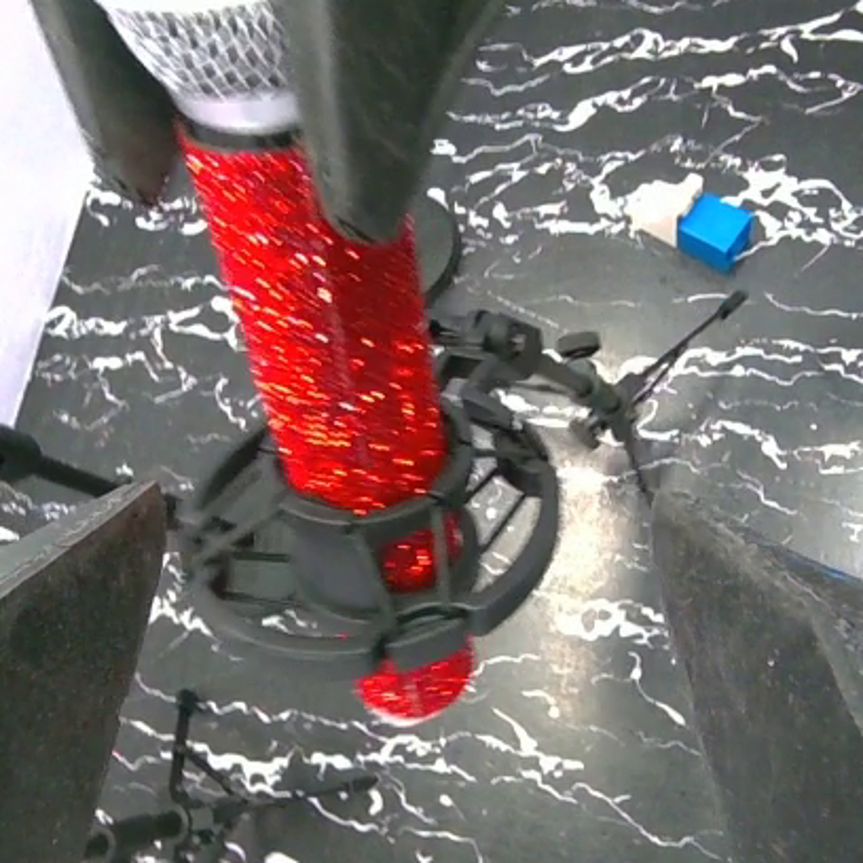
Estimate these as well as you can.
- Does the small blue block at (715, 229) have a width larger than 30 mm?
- Yep.
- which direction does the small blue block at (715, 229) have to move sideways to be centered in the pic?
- Left.
